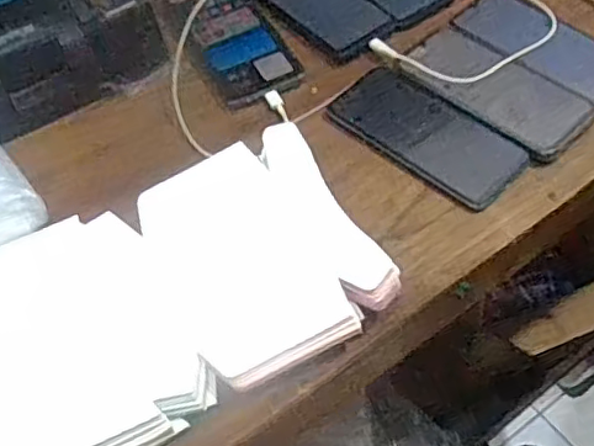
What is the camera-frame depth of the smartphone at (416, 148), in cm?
58.9
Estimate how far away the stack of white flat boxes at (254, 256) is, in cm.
51.1
